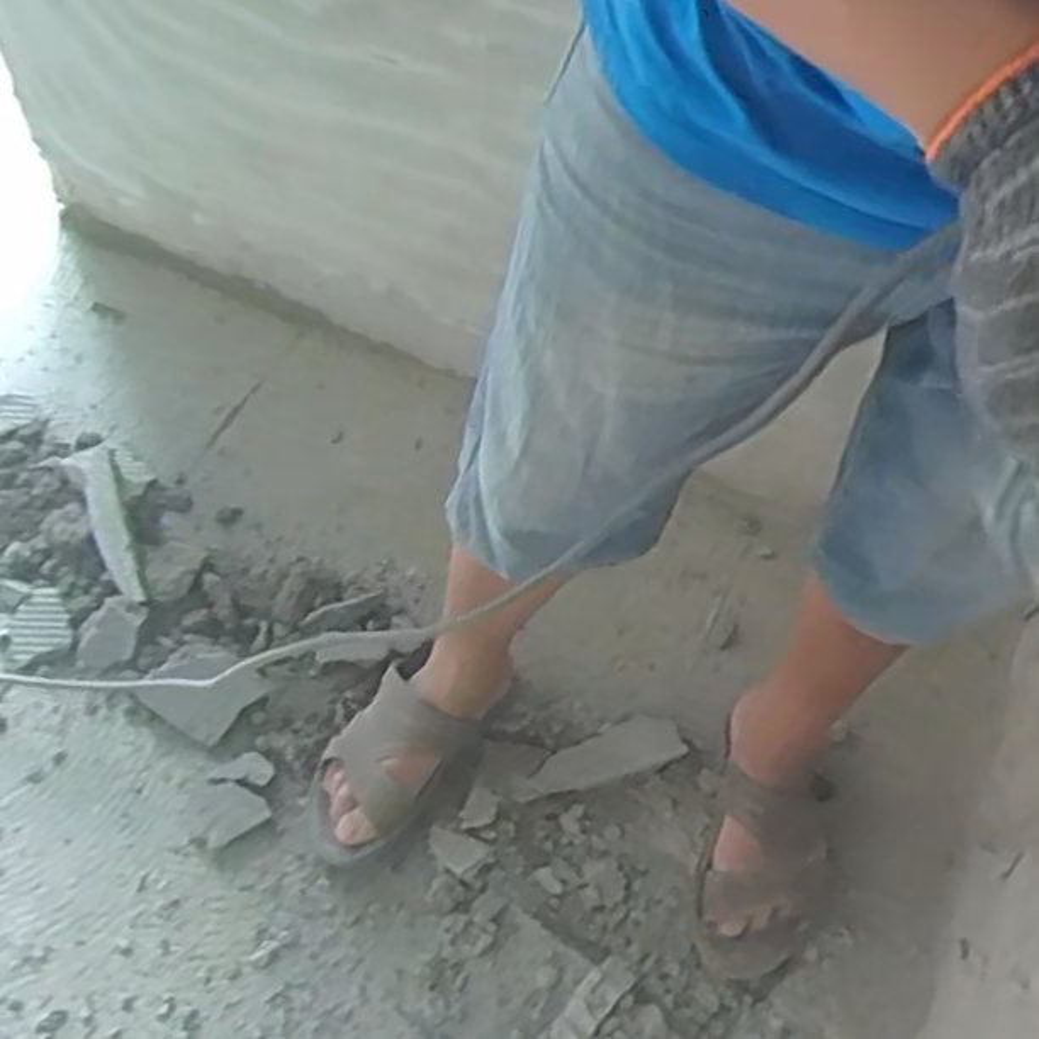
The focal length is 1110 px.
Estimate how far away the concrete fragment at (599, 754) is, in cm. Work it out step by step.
Edges: (513, 798), (677, 730)
Real size ≈ 17.7 cm
Size in pixels = sqrt((677 - 513)^2 + (798 - 730)^2) = 178 px
Depth = focal length * real size / size in pixels = 1110 * 17.7 / 178 = 110.4 cm
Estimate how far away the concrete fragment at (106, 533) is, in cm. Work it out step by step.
Edges: (87, 448), (139, 603)
Real size ≈ 17.4 cm
Size in pixels = sqrt((139 - 87)^2 + (603 - 448)^2) = 163 px
Depth = focal length * real size / size in pixels = 1110 * 17.4 / 163 = 118.5 cm
